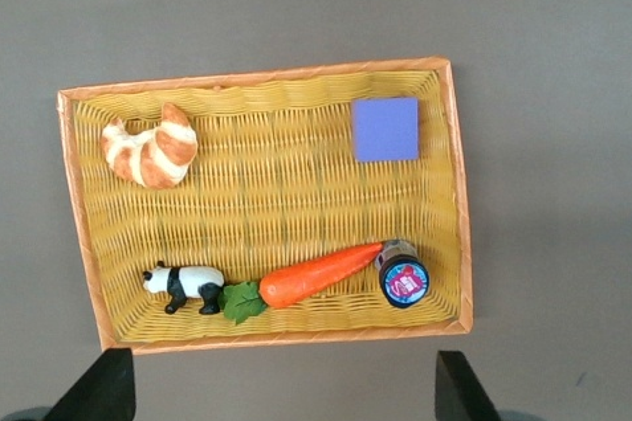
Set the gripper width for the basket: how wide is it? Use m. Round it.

0.28 m

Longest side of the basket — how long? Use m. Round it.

0.40 m

